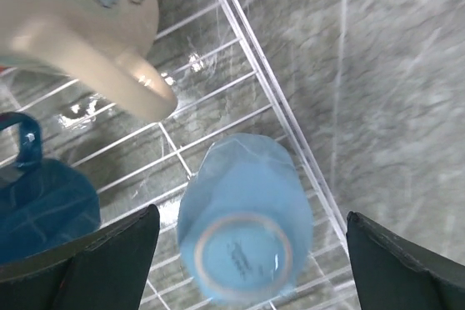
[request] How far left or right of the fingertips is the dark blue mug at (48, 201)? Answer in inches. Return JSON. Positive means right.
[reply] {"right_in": -5.3}
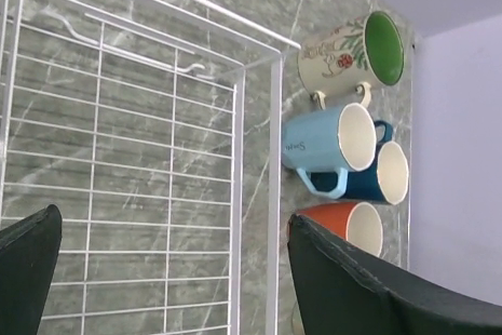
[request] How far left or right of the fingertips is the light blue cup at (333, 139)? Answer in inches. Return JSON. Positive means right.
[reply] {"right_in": 6.6}
